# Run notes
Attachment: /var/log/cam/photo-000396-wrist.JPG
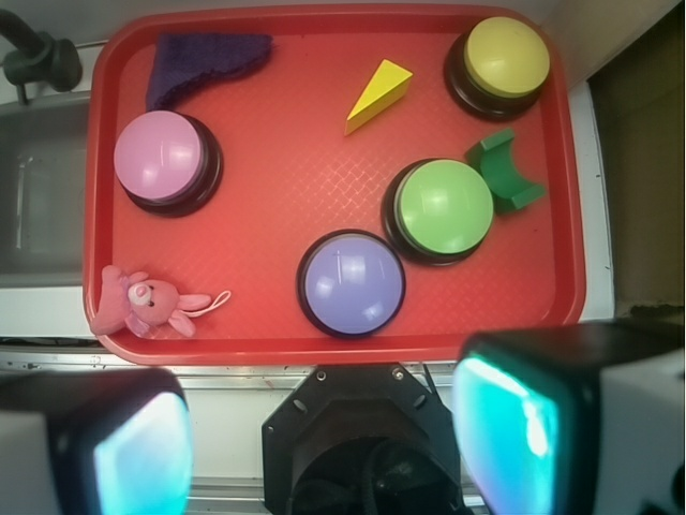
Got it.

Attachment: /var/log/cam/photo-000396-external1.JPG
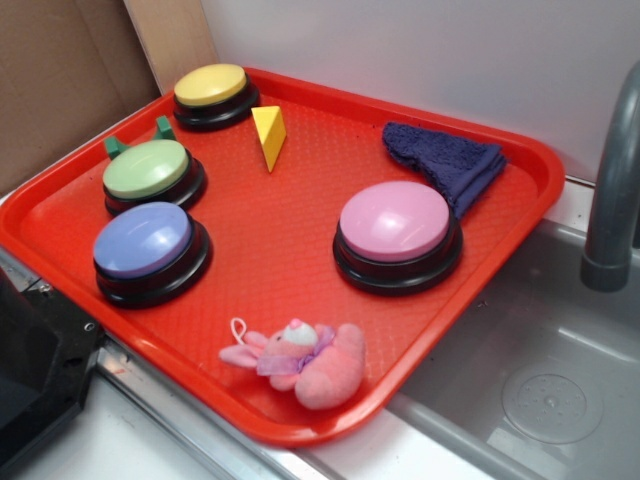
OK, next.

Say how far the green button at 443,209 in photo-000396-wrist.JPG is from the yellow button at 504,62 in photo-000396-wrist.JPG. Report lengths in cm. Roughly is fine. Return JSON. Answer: {"answer_cm": 13}
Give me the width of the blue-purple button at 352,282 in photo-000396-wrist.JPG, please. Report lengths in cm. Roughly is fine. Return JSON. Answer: {"answer_cm": 8}
